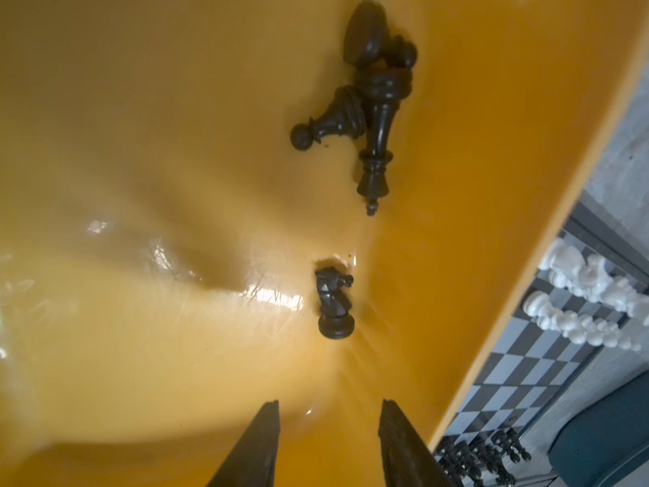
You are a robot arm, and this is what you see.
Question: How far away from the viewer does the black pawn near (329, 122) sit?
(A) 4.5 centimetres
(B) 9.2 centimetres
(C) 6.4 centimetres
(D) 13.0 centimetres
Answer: B

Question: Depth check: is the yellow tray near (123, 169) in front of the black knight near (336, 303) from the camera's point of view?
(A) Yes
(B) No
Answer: A

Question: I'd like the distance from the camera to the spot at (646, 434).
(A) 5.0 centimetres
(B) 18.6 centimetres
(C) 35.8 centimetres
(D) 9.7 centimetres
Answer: C

